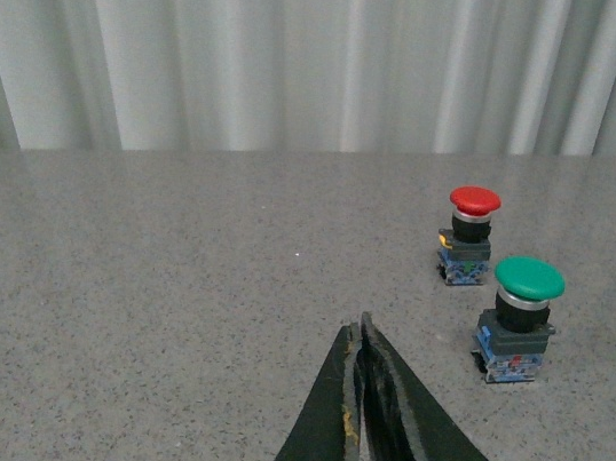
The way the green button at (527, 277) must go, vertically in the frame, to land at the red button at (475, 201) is up.
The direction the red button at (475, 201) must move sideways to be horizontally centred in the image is left.
